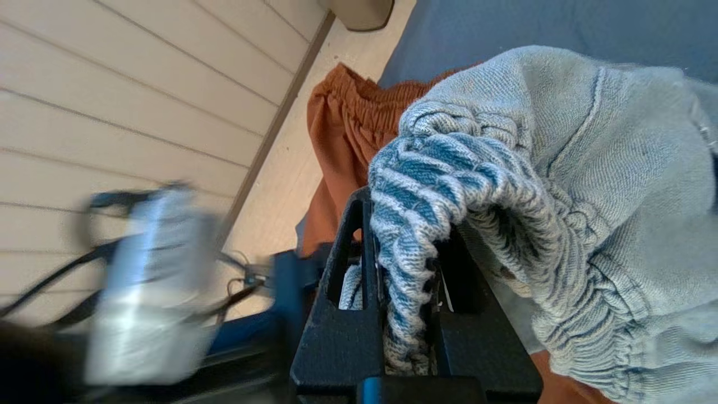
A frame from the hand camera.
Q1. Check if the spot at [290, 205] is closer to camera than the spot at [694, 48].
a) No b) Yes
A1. a

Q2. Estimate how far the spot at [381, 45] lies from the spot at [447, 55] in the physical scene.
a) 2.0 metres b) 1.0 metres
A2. b

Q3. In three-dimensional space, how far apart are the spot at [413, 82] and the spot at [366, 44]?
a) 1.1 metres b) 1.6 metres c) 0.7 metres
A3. a

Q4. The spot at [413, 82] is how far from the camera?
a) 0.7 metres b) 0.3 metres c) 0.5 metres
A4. c

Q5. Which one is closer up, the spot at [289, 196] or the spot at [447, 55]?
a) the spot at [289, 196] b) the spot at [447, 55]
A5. b

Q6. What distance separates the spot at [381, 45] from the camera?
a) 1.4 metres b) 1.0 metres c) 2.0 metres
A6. a

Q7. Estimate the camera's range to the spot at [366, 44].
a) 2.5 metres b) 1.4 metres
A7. b

